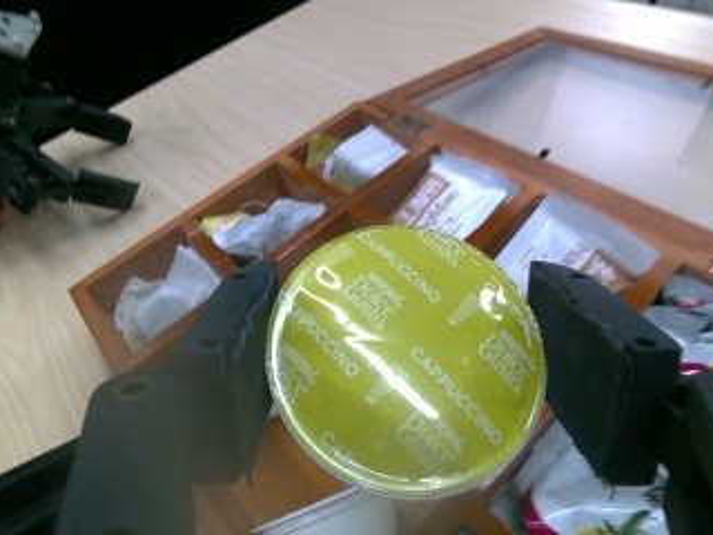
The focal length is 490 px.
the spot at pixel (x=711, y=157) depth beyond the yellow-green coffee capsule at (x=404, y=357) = 0.194 meters.
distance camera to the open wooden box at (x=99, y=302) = 0.242 meters.
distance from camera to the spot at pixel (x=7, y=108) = 0.321 meters.
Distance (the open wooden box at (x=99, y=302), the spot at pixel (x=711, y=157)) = 0.347 meters.
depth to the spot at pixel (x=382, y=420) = 0.080 meters.
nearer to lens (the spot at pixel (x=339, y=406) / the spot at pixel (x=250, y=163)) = The spot at pixel (x=339, y=406).
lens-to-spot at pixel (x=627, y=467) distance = 0.073 meters.
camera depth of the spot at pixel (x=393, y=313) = 0.087 meters.
